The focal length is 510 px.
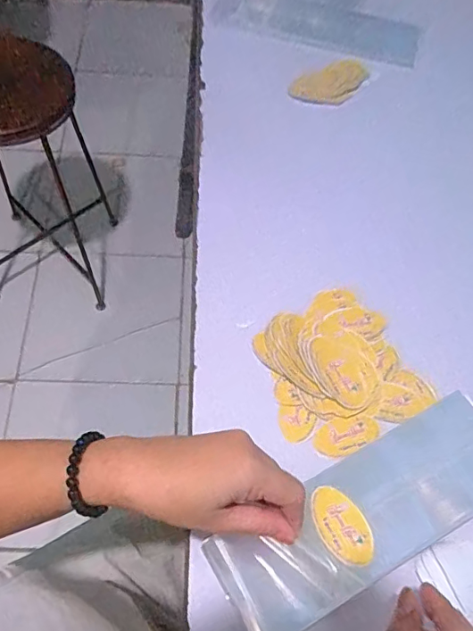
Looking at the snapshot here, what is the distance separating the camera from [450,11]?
2.757 feet

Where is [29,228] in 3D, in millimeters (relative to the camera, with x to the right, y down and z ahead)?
(-632, -260, 1583)

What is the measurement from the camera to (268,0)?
2.672 ft

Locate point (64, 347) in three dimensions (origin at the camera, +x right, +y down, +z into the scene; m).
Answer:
(-0.454, 0.087, 1.337)

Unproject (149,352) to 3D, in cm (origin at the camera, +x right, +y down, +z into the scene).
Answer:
(-22.6, 9.7, 131.6)

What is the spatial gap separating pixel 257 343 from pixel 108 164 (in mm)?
1334

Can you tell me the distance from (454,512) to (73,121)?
1.630m

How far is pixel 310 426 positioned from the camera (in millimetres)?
463

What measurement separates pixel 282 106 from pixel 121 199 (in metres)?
0.962

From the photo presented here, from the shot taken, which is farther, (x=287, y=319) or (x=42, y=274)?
(x=42, y=274)

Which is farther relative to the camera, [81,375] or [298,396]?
[81,375]

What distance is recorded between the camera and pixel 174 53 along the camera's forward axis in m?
1.671

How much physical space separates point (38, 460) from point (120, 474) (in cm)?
6.2

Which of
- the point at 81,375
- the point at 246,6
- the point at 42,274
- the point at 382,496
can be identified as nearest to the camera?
the point at 382,496

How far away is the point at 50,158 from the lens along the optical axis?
1665mm

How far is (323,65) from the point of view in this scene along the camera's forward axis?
0.738 meters

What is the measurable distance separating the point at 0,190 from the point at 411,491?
1.423 m

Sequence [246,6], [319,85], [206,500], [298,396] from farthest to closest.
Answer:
[246,6], [319,85], [298,396], [206,500]

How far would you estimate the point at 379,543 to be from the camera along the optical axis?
0.393 metres

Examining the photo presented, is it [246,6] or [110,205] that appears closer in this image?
[246,6]

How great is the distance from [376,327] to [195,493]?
290mm

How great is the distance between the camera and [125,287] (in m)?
1.446

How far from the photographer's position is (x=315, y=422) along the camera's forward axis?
0.465 metres
